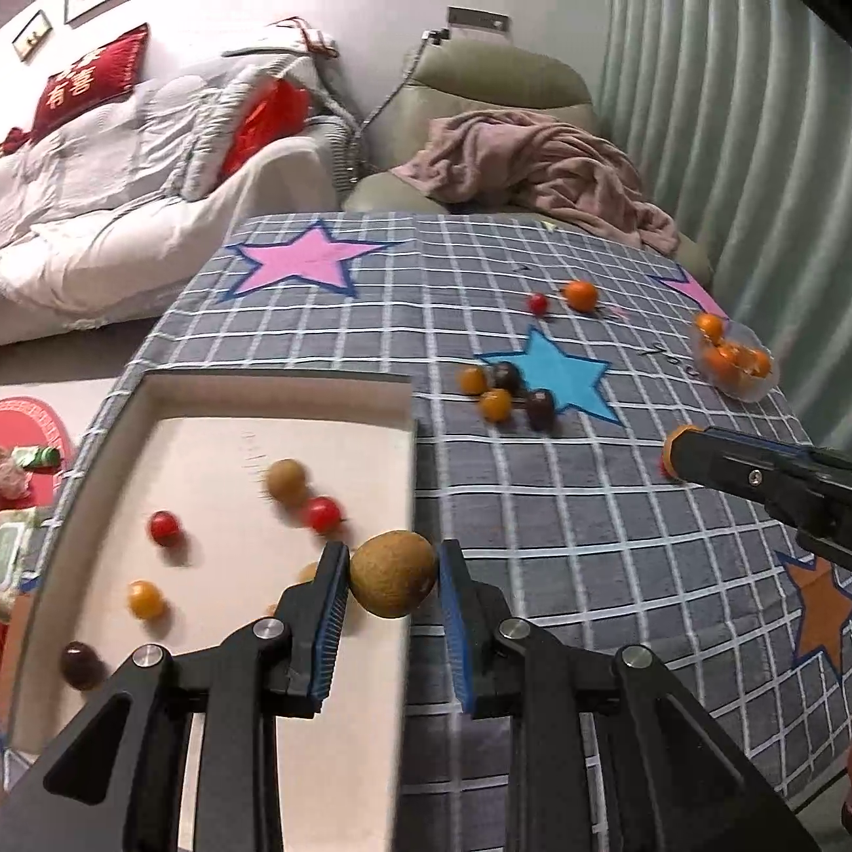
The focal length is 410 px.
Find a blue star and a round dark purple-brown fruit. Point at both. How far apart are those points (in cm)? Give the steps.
Blue star: at (572, 377), depth ≈ 32.4 cm
Round dark purple-brown fruit: at (539, 404), depth ≈ 27.5 cm
Offset across the image ≈ 6.0 cm
Depth offset = 32.4 − 27.5 = 4.9 cm
Straight-line distance = √(offset across the image² + depth offset²) = √(6.0² + 4.9²) = 7.7 cm
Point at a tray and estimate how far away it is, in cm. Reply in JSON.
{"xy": [193, 439], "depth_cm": 26.6}
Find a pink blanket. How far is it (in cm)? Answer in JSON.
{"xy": [492, 158], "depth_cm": 74.3}
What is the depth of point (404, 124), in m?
1.034
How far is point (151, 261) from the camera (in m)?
0.878
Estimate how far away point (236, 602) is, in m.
0.196
